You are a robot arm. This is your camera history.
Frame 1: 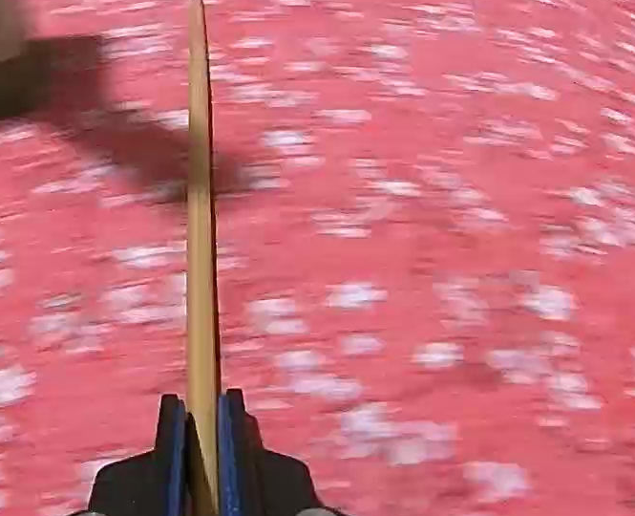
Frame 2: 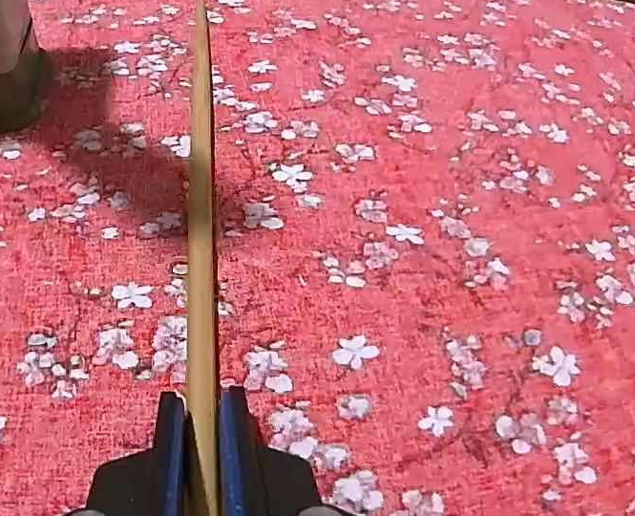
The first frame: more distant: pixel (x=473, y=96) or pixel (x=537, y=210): pixel (x=473, y=96)
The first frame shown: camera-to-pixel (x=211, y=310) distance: 5.6 inches
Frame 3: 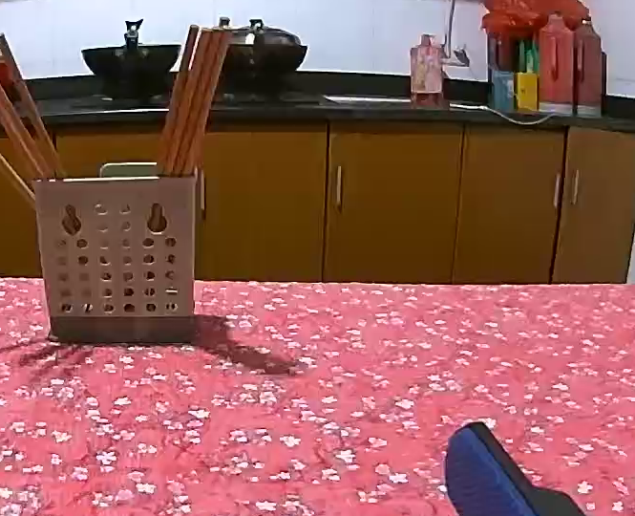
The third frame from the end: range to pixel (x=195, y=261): 5.9 inches
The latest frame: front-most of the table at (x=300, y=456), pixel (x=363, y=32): the table at (x=300, y=456)
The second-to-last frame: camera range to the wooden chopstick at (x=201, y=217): 6.4 inches
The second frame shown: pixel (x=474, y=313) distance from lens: 6.1 inches
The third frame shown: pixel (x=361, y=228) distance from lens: 67.0 inches
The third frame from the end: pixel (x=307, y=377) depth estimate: 5.4 inches
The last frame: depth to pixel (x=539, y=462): 13.6 inches
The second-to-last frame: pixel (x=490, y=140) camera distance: 8.2 inches
